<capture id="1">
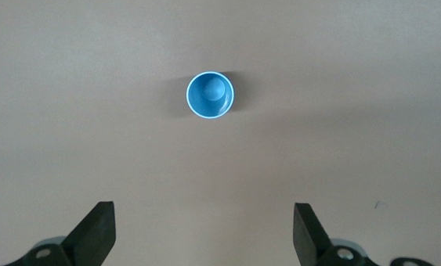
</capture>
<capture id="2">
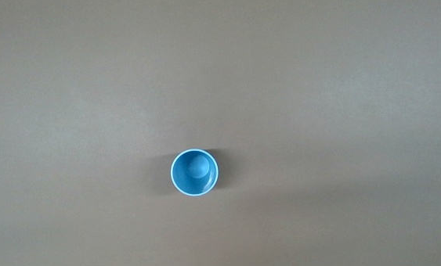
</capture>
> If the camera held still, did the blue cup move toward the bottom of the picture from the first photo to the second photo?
yes
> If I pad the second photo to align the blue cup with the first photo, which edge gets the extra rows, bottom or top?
bottom
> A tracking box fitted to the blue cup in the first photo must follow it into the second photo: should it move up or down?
down
